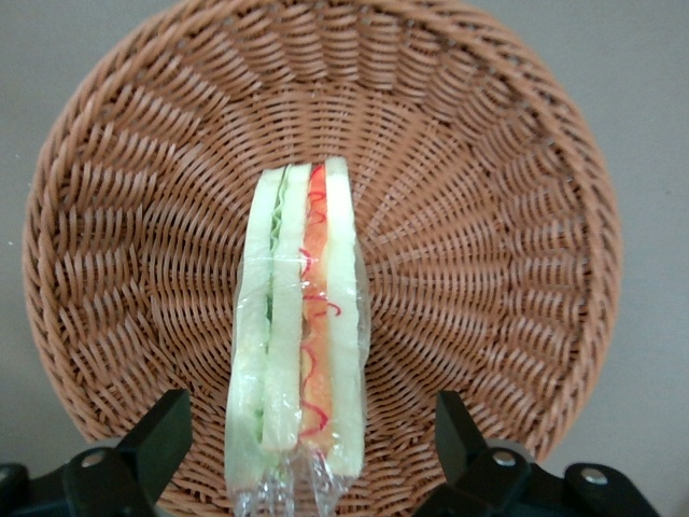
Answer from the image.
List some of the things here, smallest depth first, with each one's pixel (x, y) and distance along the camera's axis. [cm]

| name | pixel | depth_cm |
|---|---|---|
| wrapped sandwich | [295, 415] | 14.3 |
| brown wicker basket | [487, 217] | 23.9 |

